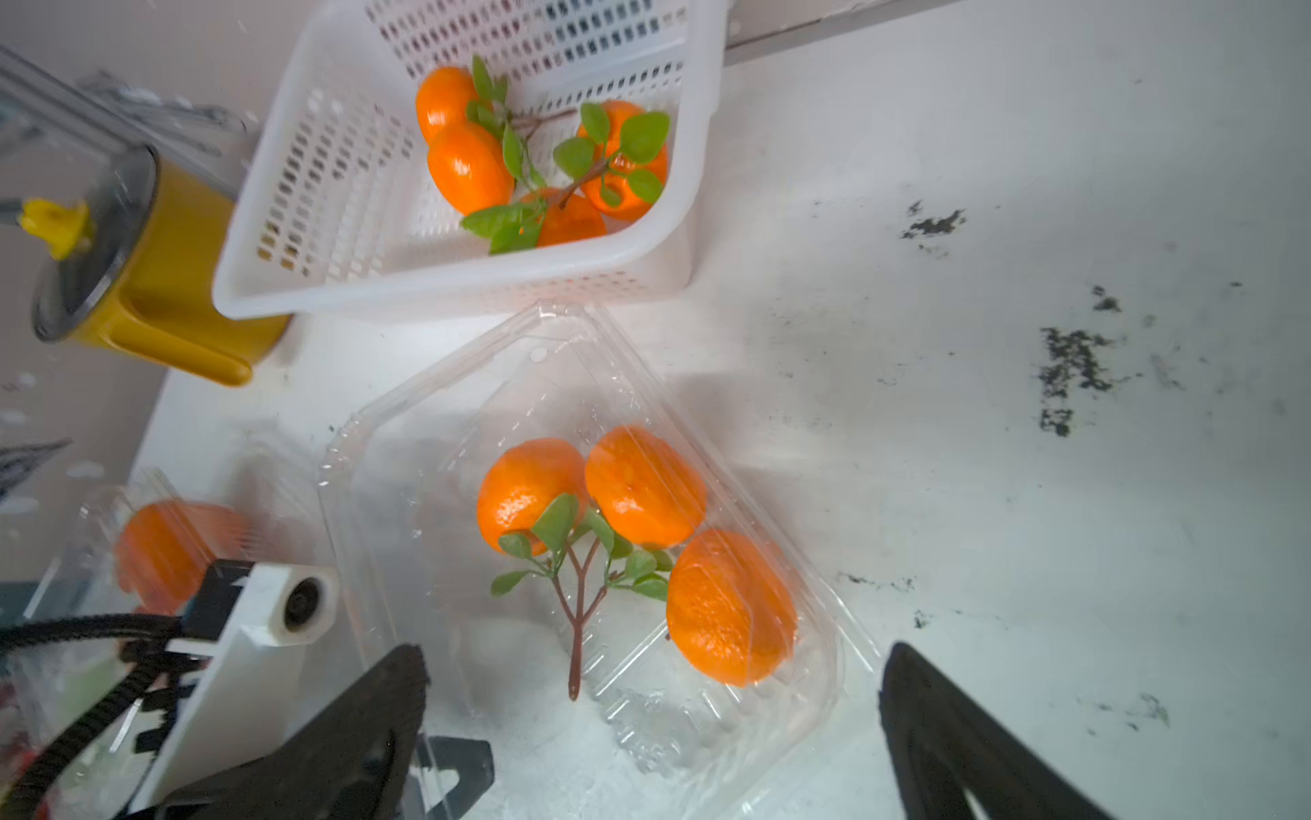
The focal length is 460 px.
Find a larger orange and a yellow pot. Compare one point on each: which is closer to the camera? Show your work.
Larger orange: at (730, 613), depth ≈ 18.8 cm
Yellow pot: at (125, 294), depth ≈ 34.7 cm
Depths: 18.8 < 34.7
Closer: larger orange
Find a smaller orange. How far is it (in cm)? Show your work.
Location: (444, 98)
Edge pixels: (417, 115), (472, 80)
Size in the image = √((472 - 417)² + (115 - 80)²) = 65 px
Actual size ≈ 4.8 cm
Distance = focal length × actual size / size in the image = 460 × 4.8 / 65 = 34.0 cm
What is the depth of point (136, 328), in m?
0.35
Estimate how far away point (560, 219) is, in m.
0.26
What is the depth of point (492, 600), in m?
0.29
